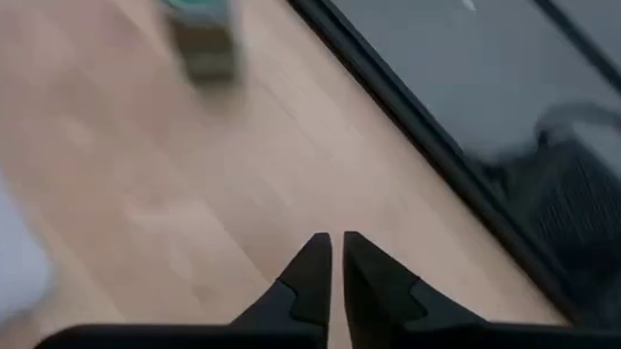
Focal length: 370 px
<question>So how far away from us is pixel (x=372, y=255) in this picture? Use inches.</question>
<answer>3.4 inches</answer>
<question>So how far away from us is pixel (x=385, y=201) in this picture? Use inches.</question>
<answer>11.6 inches</answer>
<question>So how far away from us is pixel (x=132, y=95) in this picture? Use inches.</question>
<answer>11.3 inches</answer>
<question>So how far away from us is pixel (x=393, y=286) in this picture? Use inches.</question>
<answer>2.8 inches</answer>
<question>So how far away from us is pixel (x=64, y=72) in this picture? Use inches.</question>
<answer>11.2 inches</answer>
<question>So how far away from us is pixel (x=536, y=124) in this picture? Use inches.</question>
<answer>49.1 inches</answer>
